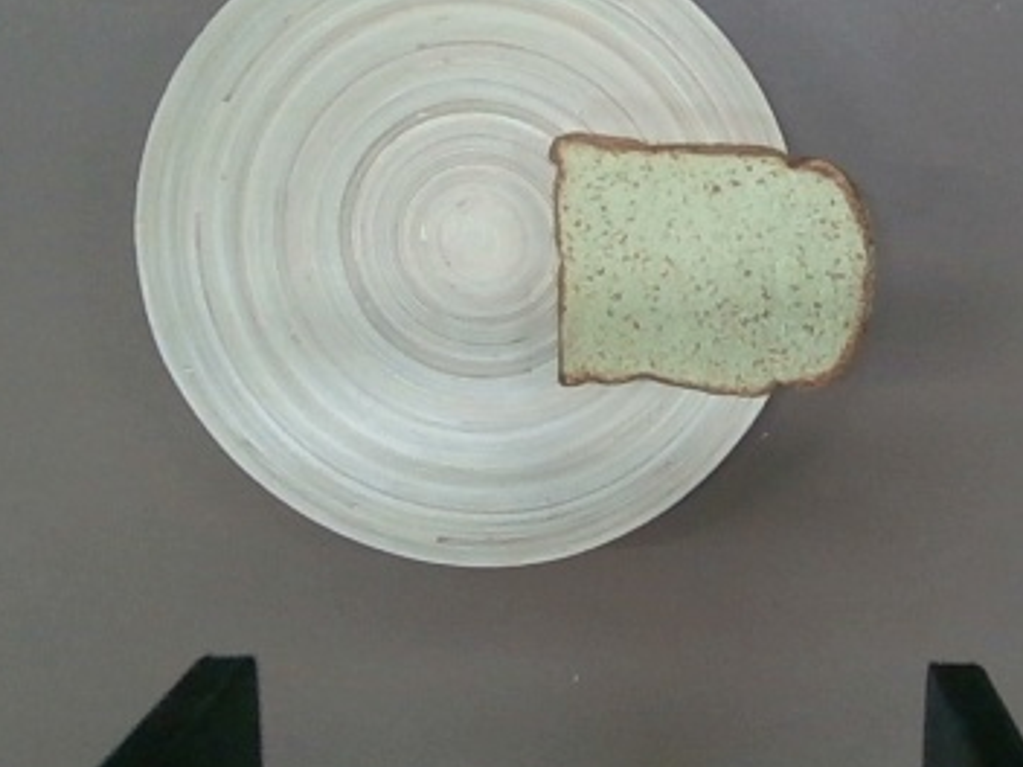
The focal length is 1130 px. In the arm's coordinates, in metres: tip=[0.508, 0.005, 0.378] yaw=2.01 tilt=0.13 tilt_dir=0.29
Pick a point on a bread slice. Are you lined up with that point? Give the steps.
Bread slice: pixel (713, 262)
Going straight down, the gripper lands at: (660, 236)
Error right in the picture: about 0.024 m
Error up in the picture: about -0.011 m
Picture right, in the arm's axes = (cos(yaw), sin(yaw)) = (cos(2.01), sin(2.01)) = (-0.425, 0.905)
Picture up, in the arm's axes = (-sin(yaw), cos(yaw)) = (-0.905, -0.425)
Move = error right * picture right + error up * picture up = 0.024 * (-0.425, 0.905) + (-0.011) * (-0.905, -0.425) = (0.000, 0.026) m
New position = tip + move = (0.508, 0.005) + (0.000, 0.026) = (0.508, 0.031) m
Length of the move = sqrt(0.000^2 + 0.026^2) = 0.026 m
Lined up (within 0.02 m)? 0.026 >= 0.02, so no
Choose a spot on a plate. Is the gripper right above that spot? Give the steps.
Plate: pixel (347, 239)
Going straight down, the gripper lands at: (660, 236)
Error right in the picture: about -0.148 m
Error up in the picture: about -0.007 m
Picture right, in the arm's axes = (cos(yaw), sin(yaw)) = (cos(2.01), sin(2.01)) = (-0.425, 0.905)
Picture up, in the arm's axes = (-sin(yaw), cos(yaw)) = (-0.905, -0.425)
Move = error right * picture right + error up * picture up = -0.148 * (-0.425, 0.905) + (-0.007) * (-0.905, -0.425) = (0.069, -0.131) m
New position = tip + move = (0.508, 0.005) + (0.069, -0.131) = (0.577, -0.126) m
Length of the move = sqrt(0.069^2 + (-0.131)^2) = 0.148 m
Lined up (within 0.02 m)? 0.148 >= 0.02, so no
